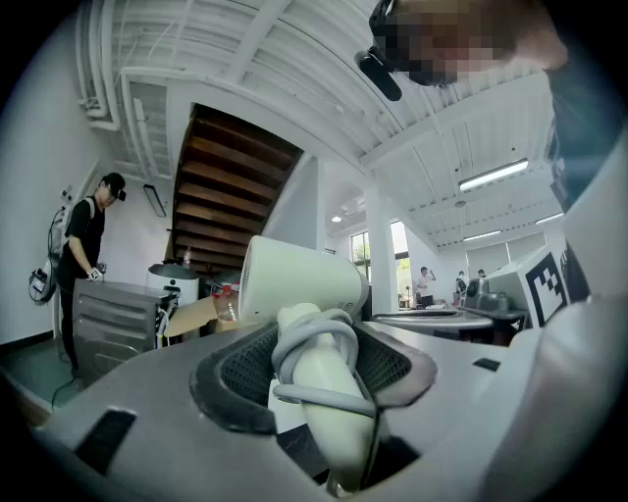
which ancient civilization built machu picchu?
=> the inca built machu picchu in the 15th century.
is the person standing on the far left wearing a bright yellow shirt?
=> no, their shirt is black.
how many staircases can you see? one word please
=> one
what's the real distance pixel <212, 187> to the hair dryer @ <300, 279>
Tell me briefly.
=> About 2.05 metres apart.
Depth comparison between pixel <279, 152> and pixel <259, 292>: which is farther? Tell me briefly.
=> Pixel <279, 152> is the farther one.
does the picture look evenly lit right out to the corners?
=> no, the corners fade to black around the round fisheye view.
